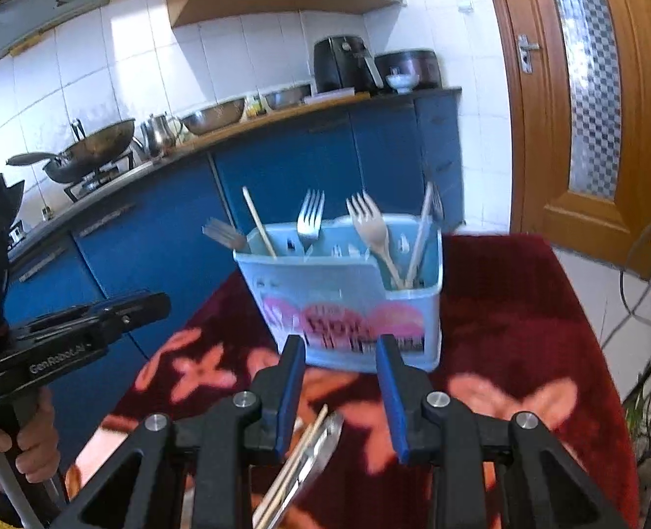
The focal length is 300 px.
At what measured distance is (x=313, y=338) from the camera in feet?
1.002

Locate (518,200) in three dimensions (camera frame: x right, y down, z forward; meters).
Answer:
(0.989, -0.335, 1.299)

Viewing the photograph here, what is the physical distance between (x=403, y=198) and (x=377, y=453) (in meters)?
1.103

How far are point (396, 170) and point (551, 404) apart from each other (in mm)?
1041

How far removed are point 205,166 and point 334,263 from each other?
1.866 feet

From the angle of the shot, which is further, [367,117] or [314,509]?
[367,117]

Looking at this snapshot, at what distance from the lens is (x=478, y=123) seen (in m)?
1.263

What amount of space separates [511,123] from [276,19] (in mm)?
1224

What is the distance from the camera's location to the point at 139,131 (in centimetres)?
89.6

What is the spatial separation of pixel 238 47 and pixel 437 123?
0.961m

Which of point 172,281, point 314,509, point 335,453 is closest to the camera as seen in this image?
point 314,509

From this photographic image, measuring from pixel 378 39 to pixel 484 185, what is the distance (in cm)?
104.8

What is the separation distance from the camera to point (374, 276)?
233 mm

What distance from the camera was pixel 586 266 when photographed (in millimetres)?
1056

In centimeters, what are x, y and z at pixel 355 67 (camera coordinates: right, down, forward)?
(11.4, -80.4, 103.7)

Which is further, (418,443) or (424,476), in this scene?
(424,476)

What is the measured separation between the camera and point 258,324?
409 mm

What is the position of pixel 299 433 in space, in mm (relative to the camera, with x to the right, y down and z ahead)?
(-26, 156, 247)

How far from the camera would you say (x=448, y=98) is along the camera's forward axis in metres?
1.217

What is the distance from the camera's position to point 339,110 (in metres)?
0.853

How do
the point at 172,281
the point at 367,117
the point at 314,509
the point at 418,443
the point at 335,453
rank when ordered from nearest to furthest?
the point at 418,443 < the point at 314,509 < the point at 335,453 < the point at 172,281 < the point at 367,117

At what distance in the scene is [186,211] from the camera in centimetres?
66.2
